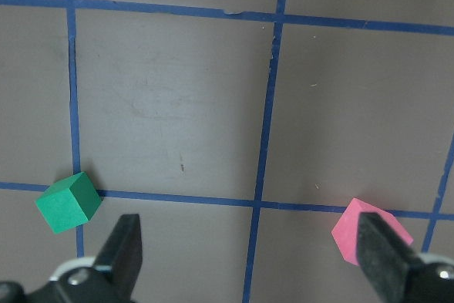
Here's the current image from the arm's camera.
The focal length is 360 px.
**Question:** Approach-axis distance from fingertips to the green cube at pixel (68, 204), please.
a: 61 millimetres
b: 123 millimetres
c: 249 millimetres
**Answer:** c: 249 millimetres

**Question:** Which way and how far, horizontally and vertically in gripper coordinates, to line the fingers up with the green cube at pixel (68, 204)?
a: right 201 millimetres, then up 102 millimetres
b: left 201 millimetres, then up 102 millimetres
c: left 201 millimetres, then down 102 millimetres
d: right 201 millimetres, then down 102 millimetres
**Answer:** c: left 201 millimetres, then down 102 millimetres

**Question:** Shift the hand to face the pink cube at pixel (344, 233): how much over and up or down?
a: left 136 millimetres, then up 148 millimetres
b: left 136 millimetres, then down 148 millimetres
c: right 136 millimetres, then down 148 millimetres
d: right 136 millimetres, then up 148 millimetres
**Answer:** c: right 136 millimetres, then down 148 millimetres

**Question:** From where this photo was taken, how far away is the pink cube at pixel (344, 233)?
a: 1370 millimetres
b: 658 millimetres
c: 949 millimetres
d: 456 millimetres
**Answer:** d: 456 millimetres

